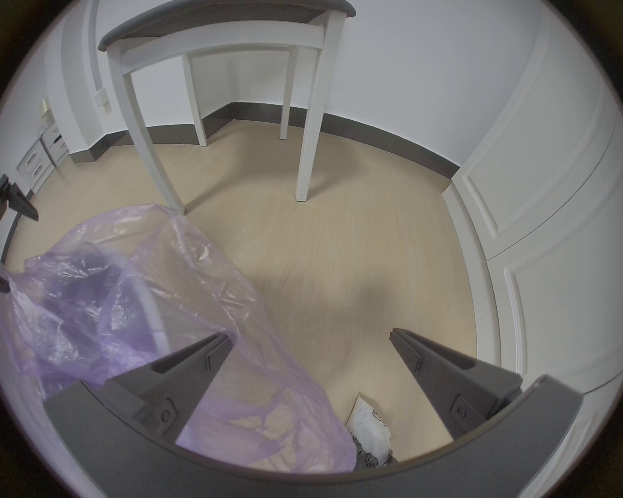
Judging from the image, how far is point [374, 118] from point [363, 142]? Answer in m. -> 0.127 meters.
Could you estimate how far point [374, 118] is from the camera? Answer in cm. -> 60.4 centimeters.
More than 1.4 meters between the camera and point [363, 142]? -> No.
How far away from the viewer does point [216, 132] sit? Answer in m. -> 0.597 meters.
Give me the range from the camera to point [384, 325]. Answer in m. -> 0.323 meters.
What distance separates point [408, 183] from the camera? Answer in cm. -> 60.5 centimeters.
